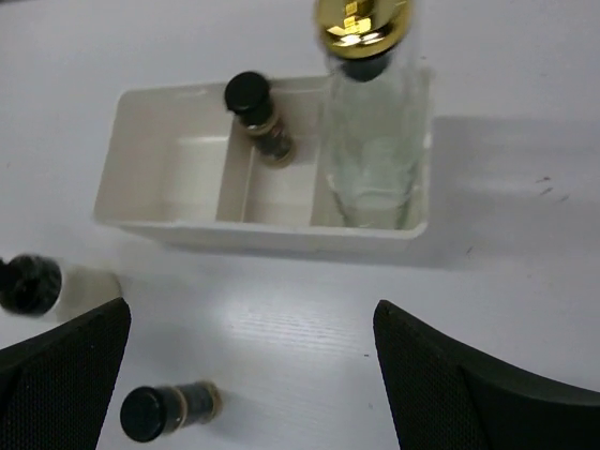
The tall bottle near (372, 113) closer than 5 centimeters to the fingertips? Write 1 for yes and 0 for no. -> 0
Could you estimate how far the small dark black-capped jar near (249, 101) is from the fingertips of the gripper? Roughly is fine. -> about 24 centimeters
